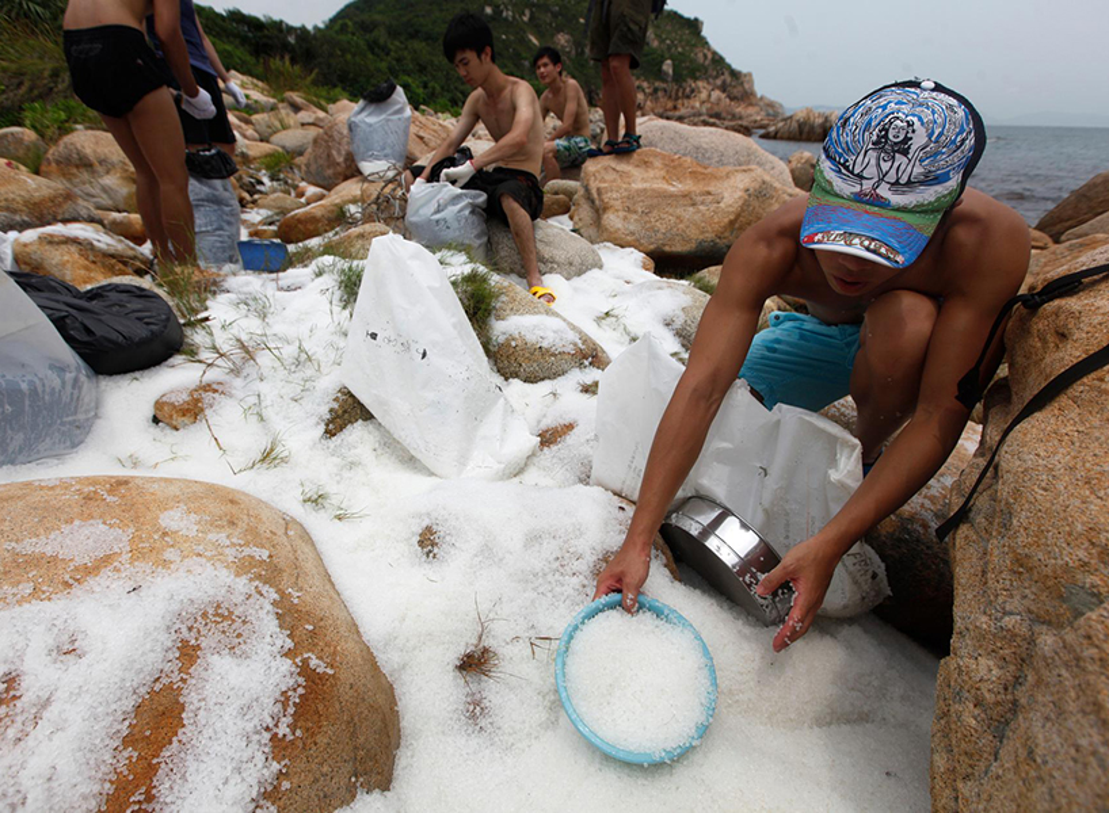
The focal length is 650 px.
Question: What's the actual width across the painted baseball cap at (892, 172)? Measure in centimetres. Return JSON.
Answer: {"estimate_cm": 18.1}

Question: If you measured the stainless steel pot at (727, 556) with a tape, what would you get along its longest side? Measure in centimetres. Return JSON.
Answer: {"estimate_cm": 23.7}

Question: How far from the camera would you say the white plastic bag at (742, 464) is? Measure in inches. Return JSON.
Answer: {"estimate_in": 42.7}

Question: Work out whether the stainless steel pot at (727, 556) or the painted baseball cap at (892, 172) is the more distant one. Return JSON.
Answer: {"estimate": "stainless steel pot"}

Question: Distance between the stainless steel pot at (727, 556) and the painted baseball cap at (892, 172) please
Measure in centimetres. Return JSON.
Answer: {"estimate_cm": 57.3}

